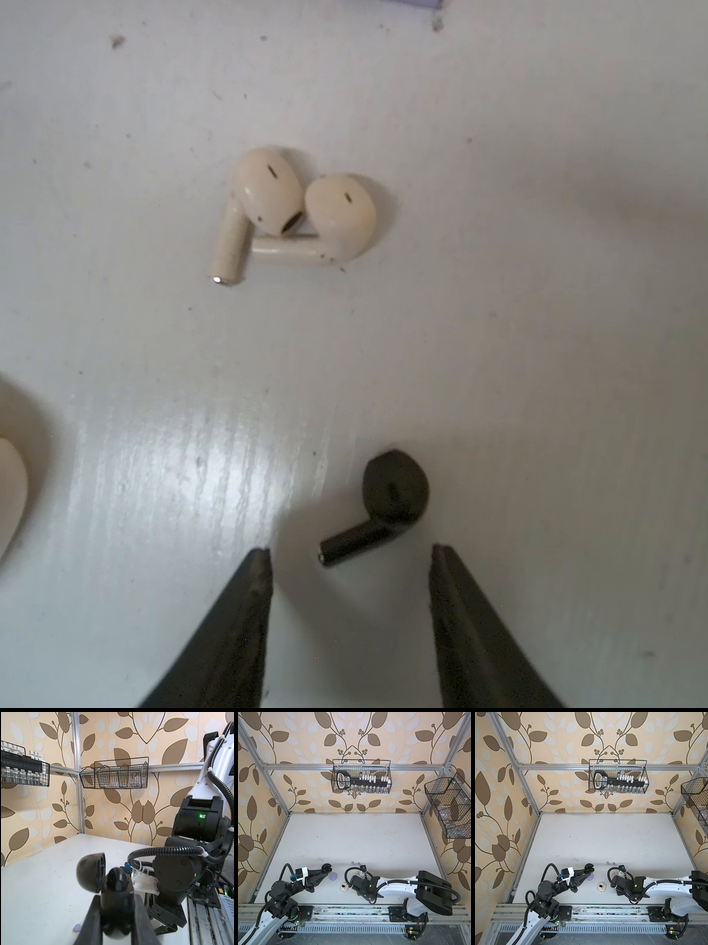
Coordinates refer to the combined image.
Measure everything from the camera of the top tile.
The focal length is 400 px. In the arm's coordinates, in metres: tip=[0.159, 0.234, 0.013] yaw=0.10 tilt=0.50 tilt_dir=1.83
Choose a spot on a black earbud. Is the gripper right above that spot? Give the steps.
Black earbud: pixel (396, 491)
Spot straight below the gripper: (346, 567)
Gap right in the image ≈ 0.012 m
Gap up in the image ≈ 0.019 m
Image right, in the arm's axes = (cos(yaw), sin(yaw)) = (cos(0.10), sin(0.10)) = (0.995, 0.100)
Image up, in the arm's axes = (-sin(yaw), cos(yaw)) = (-0.100, 0.995)
Move = gap right × image right + gap up × image up = 0.012 × (0.995, 0.100) + 0.019 × (-0.100, 0.995) = (0.010, 0.020) m
Target = tip + move = (0.159, 0.234) + (0.010, 0.020) = (0.169, 0.254) m
Length of the move = √(0.010² + 0.020²) = 0.022 m
Lined up (within 0.02 m)? 0.022 ≥ 0.02, so no
